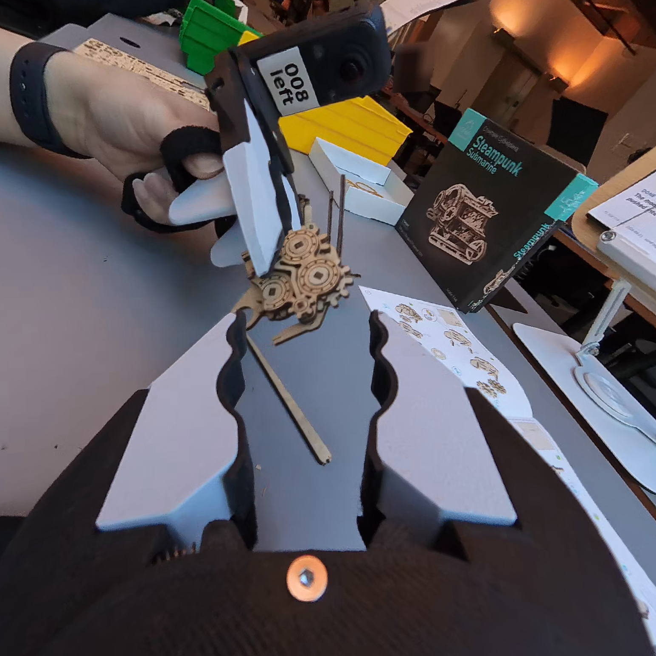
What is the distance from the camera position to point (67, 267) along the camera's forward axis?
0.21m

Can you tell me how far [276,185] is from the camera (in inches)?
8.46

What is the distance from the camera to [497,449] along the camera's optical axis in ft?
0.25

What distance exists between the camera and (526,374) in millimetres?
384

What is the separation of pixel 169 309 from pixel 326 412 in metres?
0.12

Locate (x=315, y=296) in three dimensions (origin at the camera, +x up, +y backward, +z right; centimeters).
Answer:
(1.3, -14.5, -0.6)

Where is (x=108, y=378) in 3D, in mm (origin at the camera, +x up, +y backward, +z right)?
(-26, -168, -112)

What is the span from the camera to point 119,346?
0.18m

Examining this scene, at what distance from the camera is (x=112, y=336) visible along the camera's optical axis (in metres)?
0.19

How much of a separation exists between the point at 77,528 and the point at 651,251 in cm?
47.2

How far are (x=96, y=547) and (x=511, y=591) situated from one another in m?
0.07

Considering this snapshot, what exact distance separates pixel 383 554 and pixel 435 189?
499 millimetres

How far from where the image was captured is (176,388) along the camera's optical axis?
0.09 m

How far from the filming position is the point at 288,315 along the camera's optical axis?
0.490ft

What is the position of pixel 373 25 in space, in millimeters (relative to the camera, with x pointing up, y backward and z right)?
(169, -200, 24)

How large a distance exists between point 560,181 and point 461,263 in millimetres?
121

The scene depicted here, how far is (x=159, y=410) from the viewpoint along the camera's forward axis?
0.08 meters

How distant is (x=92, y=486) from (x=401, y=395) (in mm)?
71
